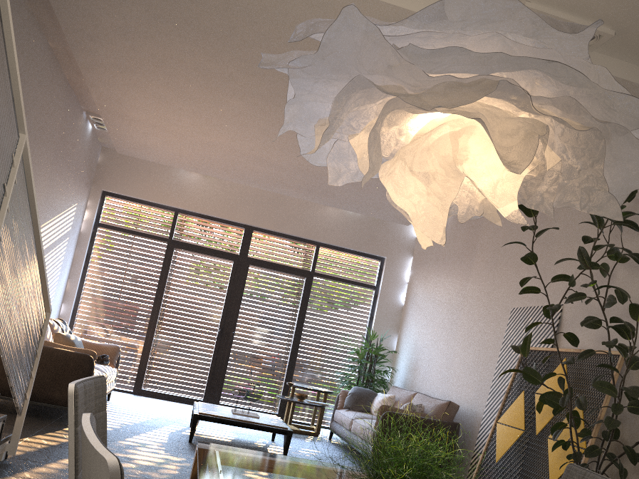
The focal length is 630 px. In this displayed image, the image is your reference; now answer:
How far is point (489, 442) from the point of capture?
585 cm

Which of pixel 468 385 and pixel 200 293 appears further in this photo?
pixel 200 293

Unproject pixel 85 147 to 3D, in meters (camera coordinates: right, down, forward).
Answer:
(-3.15, -1.23, 8.68)

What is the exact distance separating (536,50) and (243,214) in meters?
8.72

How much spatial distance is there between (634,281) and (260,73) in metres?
3.55

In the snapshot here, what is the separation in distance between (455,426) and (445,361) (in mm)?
1408

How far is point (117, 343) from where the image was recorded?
31.2 feet

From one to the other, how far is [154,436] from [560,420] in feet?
12.7

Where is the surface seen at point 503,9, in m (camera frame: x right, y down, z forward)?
(0.37, -0.46, 1.29)

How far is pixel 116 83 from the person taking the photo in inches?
261

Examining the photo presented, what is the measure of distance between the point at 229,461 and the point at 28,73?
16.5ft

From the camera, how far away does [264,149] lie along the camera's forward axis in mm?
7764

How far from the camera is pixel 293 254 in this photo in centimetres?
1023

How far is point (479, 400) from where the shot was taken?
22.5 ft

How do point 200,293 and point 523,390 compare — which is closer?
point 523,390

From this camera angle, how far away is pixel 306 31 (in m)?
1.45

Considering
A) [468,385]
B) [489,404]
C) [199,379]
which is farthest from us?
[199,379]

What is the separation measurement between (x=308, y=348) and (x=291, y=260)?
56.8 inches

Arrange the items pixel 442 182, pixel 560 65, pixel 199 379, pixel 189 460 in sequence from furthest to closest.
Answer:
pixel 199 379
pixel 189 460
pixel 442 182
pixel 560 65

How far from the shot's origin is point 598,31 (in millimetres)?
4147

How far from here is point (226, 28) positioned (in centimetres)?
499

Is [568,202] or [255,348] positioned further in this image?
[255,348]

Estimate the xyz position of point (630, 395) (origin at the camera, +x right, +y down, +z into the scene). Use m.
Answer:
(1.84, 0.92, 3.64)
